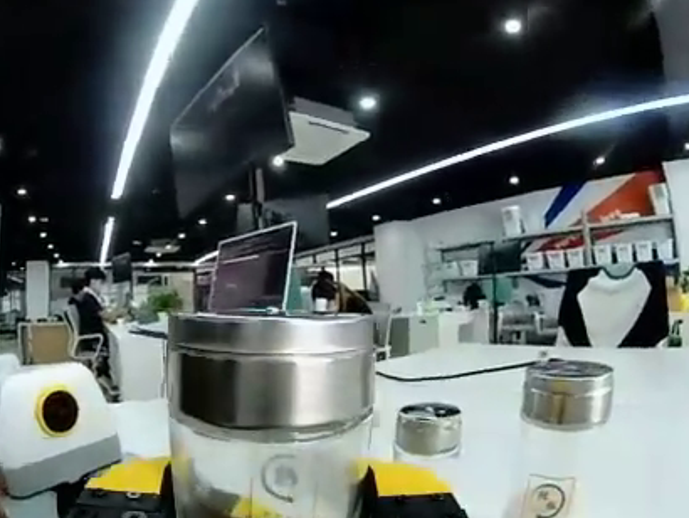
**Find the real distance, not the image one, between pixel [143, 375] and pixel [49, 172]. Give it in meters. Digits only.**
3.71

**Find the real distance, not the image one, between pixel [123, 429] and pixel [331, 126]. Give it in meters. Digits only.**
3.18

**Find the real distance, not the image one, between pixel [133, 26] and pixel [291, 468]. Give it in meters. Digits only.**
3.02

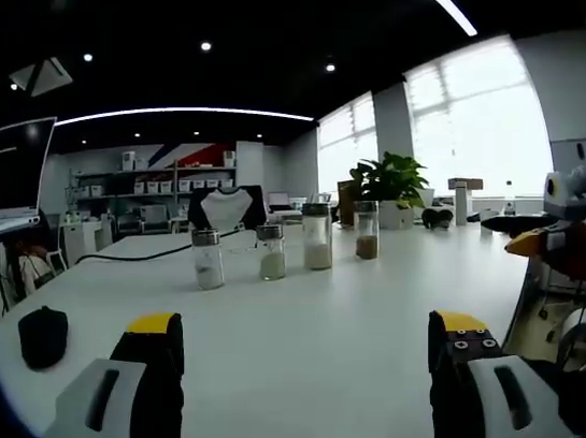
**Find the real distance, not the image one, between pixel [265, 344] and pixel [334, 260]. Give it in meters. Digits only.**
0.32

**Find the real distance, not the image one, between pixel [305, 116] and pixel [201, 344]. Give it in meters. Digits only.**
4.50

**Find the real distance, not the image one, between pixel [280, 302] and pixel [427, 91]. Give it in meters. Digits only.**
3.05

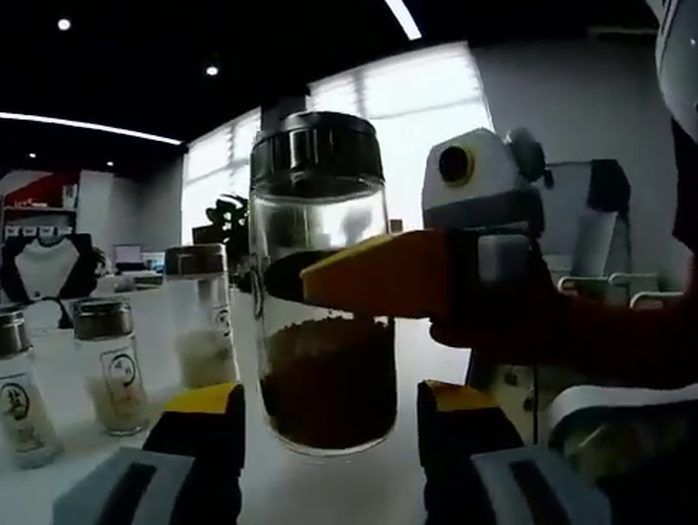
**Find the real distance, not the image one, between pixel [519, 98] and pixel [435, 76]. Give it in meters. Digits only.**
0.78

**Find the real distance, not the image one, between pixel [366, 64] and pixel [346, 478]. Give it in meters. Digits only.**
3.13

**Find the real distance, not the image one, between pixel [198, 171] and pixel [465, 71]. Give it in meters. Digits only.**
3.61

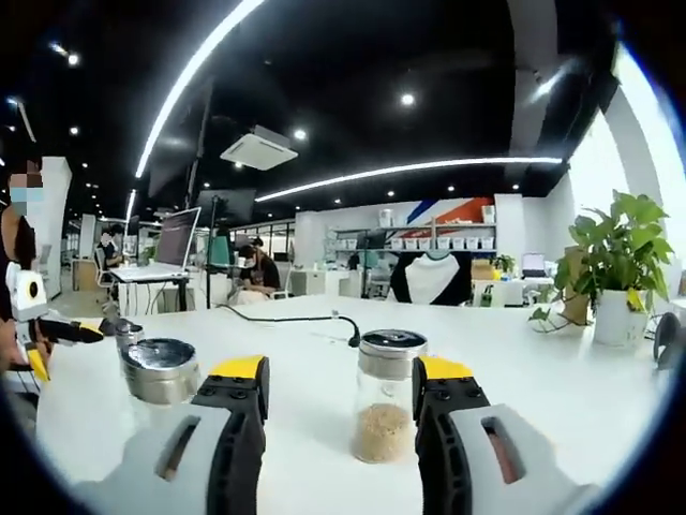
**Find the real distance, not the image one, between pixel [323, 353] and pixel [155, 270]. Give it in meters. Digits only.**
0.66

**Find the real distance, not the image one, between pixel [476, 143] and pixel [213, 344]. Give it in meters. Digits only.**
4.22

**Find the real distance, not the image one, between pixel [431, 300] and pixel [393, 217]. Give it in meters. Digits only.**
4.85

